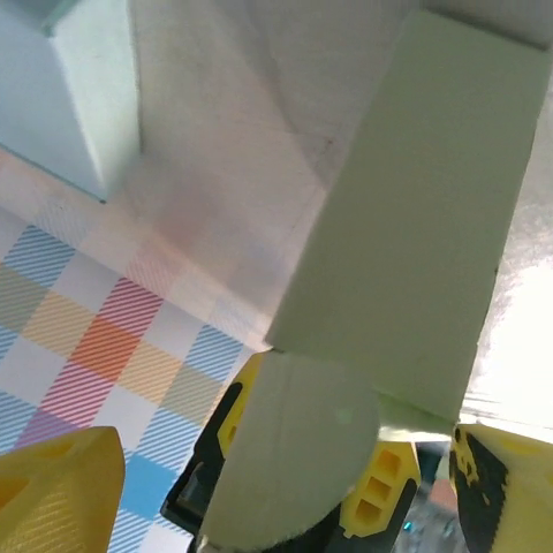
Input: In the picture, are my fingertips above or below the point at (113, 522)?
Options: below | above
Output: above
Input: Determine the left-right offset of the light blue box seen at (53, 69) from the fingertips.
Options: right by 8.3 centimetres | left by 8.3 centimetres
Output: left by 8.3 centimetres
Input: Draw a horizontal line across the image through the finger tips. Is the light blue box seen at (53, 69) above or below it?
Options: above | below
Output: above
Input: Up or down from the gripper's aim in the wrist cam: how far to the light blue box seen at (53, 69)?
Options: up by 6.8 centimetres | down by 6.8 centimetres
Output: up by 6.8 centimetres
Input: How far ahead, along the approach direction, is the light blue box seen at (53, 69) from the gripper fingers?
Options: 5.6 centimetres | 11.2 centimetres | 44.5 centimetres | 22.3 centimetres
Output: 11.2 centimetres
